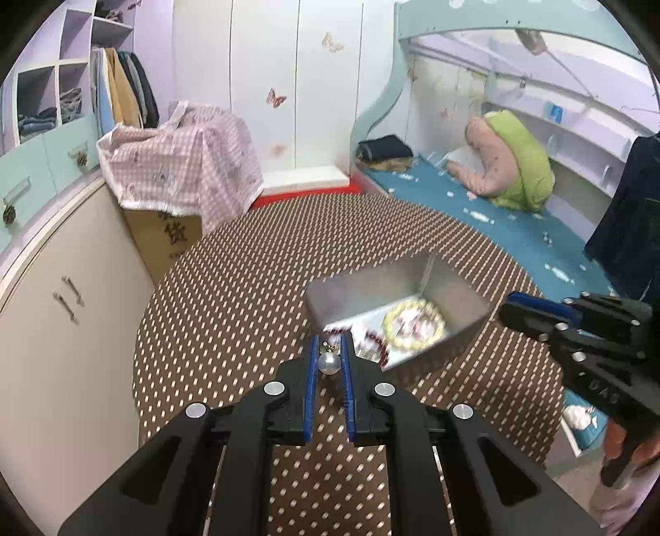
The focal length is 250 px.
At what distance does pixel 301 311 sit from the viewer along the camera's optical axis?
285 mm

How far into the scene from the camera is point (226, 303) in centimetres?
29.2

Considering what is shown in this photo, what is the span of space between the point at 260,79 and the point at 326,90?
42.5 centimetres

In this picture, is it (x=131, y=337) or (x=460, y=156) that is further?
(x=460, y=156)

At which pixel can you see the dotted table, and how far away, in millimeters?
(231, 289), 308 millimeters

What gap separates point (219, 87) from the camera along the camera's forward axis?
3.651 feet

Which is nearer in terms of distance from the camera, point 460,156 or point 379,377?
point 379,377

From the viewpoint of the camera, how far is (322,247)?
1.233 ft

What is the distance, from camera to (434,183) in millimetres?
1383

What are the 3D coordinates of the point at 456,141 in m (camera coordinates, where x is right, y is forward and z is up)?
(1.008, 1.681, 1.096)

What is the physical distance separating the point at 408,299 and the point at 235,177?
108.1 centimetres

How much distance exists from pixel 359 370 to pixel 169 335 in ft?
0.842

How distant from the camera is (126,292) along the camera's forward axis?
799 millimetres

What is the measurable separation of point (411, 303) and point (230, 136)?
3.882ft

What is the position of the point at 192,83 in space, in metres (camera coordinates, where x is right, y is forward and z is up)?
(-0.832, 1.027, 1.152)

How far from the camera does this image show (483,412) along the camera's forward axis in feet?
0.614

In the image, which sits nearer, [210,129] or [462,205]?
[210,129]

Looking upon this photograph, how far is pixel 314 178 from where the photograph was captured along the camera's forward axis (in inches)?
57.98

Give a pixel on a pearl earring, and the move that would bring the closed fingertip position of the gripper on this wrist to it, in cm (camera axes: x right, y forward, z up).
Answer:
[329, 363], offset (-0.1, -1.3, -0.7)
